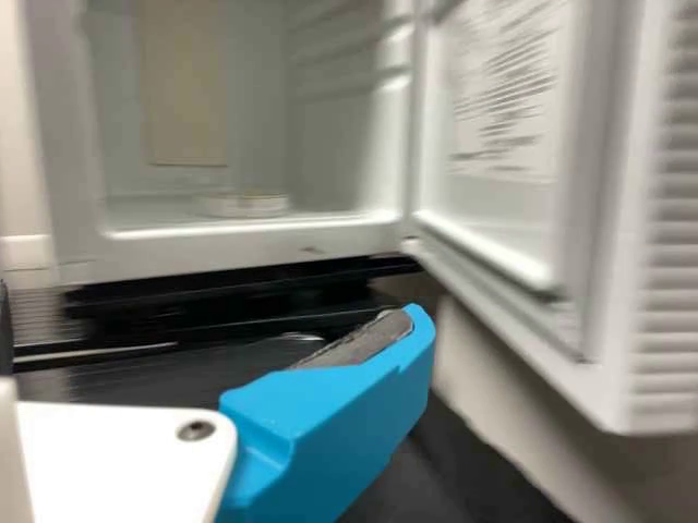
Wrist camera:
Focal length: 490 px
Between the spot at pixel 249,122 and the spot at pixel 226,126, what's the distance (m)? 0.030 m
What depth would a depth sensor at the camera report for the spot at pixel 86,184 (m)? 0.335 m
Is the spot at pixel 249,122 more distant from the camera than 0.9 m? No
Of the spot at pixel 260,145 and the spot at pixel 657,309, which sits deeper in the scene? The spot at pixel 260,145
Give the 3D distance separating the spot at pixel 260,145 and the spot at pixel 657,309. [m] 0.551 m
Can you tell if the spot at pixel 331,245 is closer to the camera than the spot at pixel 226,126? Yes
